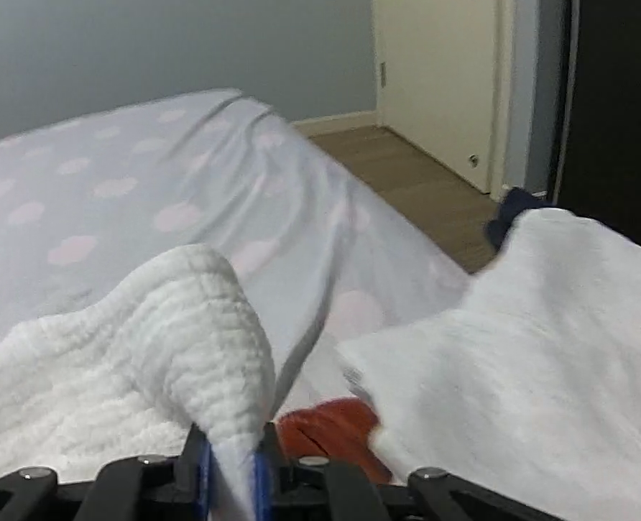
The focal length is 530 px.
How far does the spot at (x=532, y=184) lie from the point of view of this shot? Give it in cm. about 128.7 centimeters
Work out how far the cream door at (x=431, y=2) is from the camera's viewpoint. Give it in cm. about 144.0 centimeters
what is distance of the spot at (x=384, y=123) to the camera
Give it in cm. about 198.2 centimeters
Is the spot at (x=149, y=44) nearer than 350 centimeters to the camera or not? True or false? true
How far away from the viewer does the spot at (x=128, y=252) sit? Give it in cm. about 63.0 centimeters
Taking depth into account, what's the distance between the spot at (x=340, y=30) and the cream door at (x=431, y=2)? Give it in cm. about 49.3 centimeters
